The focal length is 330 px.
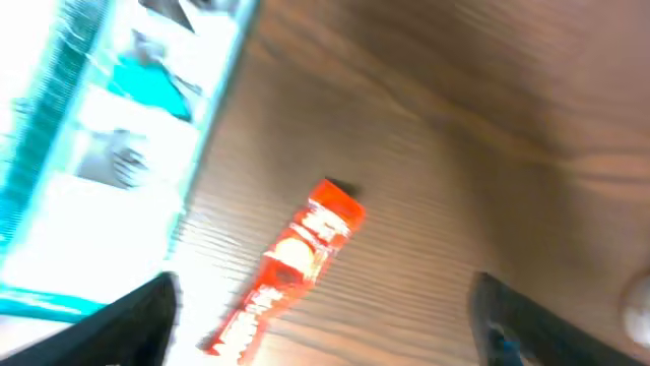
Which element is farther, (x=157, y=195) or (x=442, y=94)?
(x=442, y=94)

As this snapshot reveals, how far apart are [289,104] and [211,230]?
9.5 cm

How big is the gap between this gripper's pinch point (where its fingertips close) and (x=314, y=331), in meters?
0.151

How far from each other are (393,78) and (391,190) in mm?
77

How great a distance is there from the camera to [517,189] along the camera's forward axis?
0.253 metres

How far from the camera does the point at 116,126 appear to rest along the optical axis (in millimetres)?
178

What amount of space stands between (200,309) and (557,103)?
0.990 ft

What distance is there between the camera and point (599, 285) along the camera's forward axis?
0.277 meters

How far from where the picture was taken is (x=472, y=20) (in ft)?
0.772

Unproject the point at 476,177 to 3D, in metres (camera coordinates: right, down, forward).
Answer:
(0.116, -0.003, 0.245)

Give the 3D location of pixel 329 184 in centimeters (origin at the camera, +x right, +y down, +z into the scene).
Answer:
(0.5, 0.2, 22.3)

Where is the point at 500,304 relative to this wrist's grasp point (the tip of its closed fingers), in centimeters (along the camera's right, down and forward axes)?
(4.8, -0.2, -0.7)

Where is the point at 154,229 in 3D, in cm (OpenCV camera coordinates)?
(-9.8, 2.8, 19.2)

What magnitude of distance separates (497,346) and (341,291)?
0.487ft

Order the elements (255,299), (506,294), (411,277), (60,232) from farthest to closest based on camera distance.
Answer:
(411,277)
(255,299)
(60,232)
(506,294)

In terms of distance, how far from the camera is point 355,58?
22.0cm

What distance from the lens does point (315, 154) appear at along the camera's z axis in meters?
0.219

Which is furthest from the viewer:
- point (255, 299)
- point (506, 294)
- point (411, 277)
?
point (411, 277)

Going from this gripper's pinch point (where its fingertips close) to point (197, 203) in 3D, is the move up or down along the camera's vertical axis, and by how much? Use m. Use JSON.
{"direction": "up", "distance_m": 0.021}

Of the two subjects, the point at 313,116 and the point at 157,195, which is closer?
the point at 157,195

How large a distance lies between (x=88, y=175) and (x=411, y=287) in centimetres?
21.8

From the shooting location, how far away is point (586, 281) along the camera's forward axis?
0.274m

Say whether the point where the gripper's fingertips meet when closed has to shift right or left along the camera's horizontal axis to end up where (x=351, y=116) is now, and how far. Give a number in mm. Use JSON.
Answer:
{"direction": "right", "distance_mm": 20}

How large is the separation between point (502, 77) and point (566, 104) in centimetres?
6.2

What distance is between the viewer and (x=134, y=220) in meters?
0.187

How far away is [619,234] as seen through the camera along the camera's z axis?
27.7 cm

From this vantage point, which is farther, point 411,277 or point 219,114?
point 411,277
